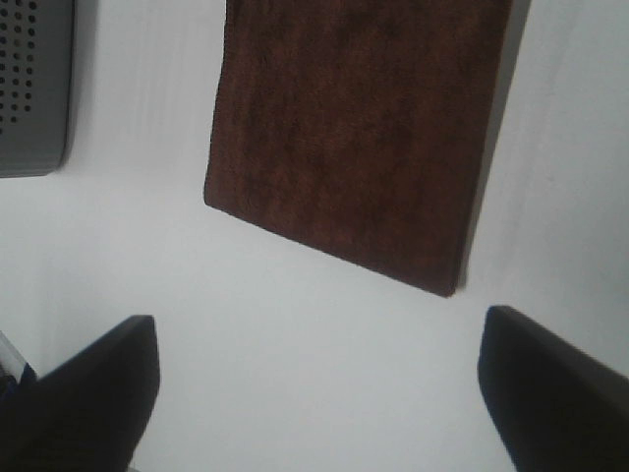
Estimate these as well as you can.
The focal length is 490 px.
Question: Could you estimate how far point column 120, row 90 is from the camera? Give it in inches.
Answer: Approximately 14.3 inches

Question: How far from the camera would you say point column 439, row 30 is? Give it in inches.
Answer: Approximately 7.9 inches

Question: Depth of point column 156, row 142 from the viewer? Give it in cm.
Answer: Approximately 34.1 centimetres

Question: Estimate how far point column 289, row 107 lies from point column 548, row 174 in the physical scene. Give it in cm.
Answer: Approximately 12.9 centimetres

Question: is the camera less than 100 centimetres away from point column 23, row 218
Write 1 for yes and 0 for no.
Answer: 1

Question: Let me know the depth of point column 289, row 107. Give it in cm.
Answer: Approximately 25.6 centimetres

